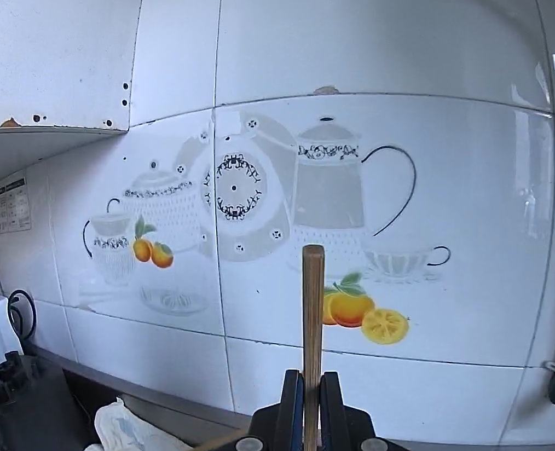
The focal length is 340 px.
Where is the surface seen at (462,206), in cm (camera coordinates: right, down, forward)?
(16.0, -2.2, 26.3)

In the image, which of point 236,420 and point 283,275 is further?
point 236,420

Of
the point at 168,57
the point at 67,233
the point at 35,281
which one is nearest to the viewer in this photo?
the point at 168,57

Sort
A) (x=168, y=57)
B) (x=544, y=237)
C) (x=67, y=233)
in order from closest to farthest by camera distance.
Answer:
1. (x=544, y=237)
2. (x=168, y=57)
3. (x=67, y=233)

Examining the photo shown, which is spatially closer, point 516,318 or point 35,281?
point 516,318

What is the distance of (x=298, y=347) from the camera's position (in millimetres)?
335

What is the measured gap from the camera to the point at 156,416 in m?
0.39

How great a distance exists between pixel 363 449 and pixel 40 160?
593 millimetres

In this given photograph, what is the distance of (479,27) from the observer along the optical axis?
0.771ft

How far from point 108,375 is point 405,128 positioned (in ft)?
1.76

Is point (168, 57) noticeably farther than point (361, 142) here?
Yes

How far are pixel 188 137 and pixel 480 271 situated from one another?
32.1 centimetres

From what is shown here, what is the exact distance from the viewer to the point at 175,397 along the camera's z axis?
40.7cm

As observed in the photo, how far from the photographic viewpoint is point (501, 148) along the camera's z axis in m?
0.24

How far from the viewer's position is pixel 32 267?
51.0 cm

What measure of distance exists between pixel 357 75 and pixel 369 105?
0.105 ft

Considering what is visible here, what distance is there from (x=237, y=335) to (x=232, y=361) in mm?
37

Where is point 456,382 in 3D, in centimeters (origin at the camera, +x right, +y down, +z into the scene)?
(18.0, 15.2, 27.6)

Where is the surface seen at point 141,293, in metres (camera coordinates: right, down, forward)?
(-0.177, 0.081, 0.404)

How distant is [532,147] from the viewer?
232 mm

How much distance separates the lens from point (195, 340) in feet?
1.25

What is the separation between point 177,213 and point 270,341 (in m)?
0.17

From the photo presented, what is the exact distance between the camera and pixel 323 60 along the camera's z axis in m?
0.29
